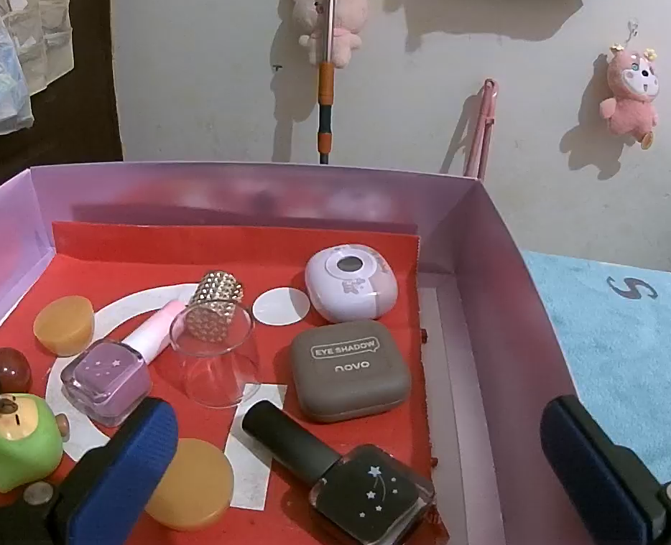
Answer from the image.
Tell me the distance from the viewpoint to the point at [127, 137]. 124.3 centimeters
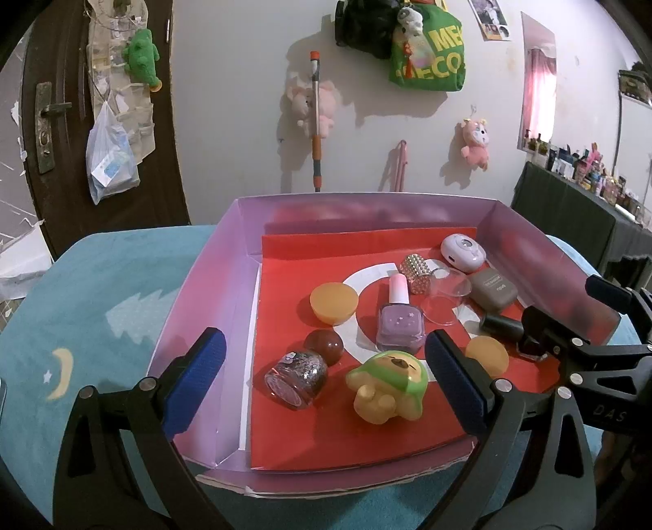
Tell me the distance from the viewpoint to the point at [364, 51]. 73.0 centimeters
